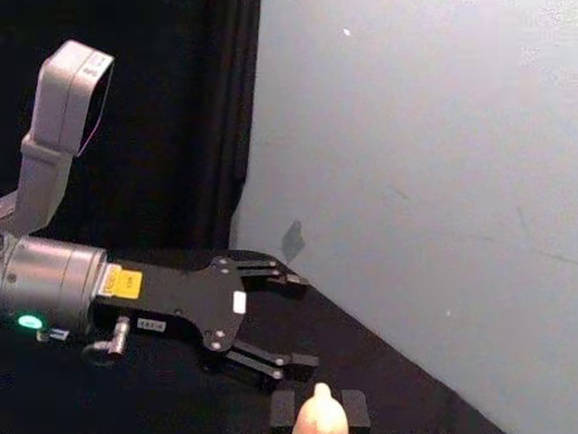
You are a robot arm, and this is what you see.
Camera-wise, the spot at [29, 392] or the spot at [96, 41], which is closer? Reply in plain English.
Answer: The spot at [29, 392] is closest.
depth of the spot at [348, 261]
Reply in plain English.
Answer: The spot at [348, 261] sits about 700 millimetres away.
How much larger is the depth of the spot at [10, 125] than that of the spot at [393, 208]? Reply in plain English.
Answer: The spot at [10, 125] is farther by 205 millimetres.
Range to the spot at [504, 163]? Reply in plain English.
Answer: Close to 489 millimetres.
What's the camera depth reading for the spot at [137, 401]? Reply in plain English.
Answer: I'd say 428 millimetres.
